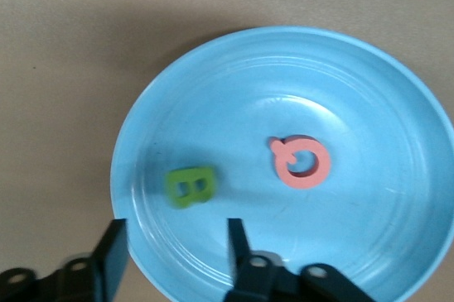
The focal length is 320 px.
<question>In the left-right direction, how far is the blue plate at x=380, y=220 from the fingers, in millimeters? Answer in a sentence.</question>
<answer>To line the gripper up with the blue plate at x=380, y=220, it needs to move 124mm right.</answer>
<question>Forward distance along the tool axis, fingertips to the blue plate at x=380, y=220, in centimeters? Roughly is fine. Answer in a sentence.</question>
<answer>The blue plate at x=380, y=220 lies ahead of the gripper tips, along the gripper axis, by 3cm.</answer>
